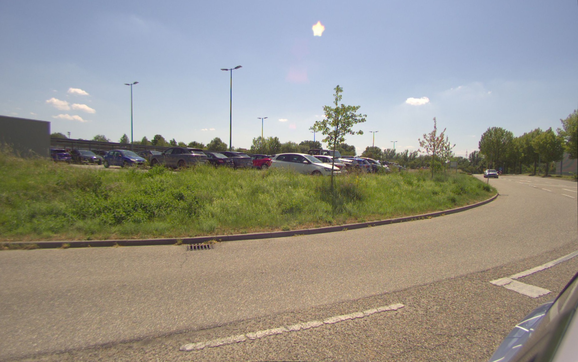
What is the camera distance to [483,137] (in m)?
72.2

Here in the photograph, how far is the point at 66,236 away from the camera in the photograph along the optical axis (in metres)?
5.84

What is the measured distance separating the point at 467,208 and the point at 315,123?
6.98 m

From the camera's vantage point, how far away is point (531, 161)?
79419mm

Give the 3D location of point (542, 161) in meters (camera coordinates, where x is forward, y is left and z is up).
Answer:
(63.42, -54.61, 3.20)

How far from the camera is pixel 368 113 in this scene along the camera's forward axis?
1086 cm

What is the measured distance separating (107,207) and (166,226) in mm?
1745

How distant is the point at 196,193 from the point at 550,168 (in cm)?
6901

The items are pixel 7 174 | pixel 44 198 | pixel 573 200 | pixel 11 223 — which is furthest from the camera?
pixel 573 200

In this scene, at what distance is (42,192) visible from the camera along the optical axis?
24.5 feet

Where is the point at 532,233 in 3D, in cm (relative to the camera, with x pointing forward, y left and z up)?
(742, -613, -134)

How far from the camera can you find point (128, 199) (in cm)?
744

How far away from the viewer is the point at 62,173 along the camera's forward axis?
9066 mm

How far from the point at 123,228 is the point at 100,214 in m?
1.05

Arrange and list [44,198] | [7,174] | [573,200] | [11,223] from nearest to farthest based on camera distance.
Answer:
[11,223]
[44,198]
[7,174]
[573,200]

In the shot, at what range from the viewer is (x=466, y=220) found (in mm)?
9335

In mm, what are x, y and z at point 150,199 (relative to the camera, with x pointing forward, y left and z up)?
(7775, 3507, -556)

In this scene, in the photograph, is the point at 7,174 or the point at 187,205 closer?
the point at 187,205

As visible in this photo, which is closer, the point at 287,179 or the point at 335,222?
the point at 335,222

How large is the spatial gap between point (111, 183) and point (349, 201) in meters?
7.18

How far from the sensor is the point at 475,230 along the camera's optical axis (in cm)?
769

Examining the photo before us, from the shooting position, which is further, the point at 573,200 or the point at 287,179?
the point at 573,200

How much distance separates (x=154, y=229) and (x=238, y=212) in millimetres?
2185
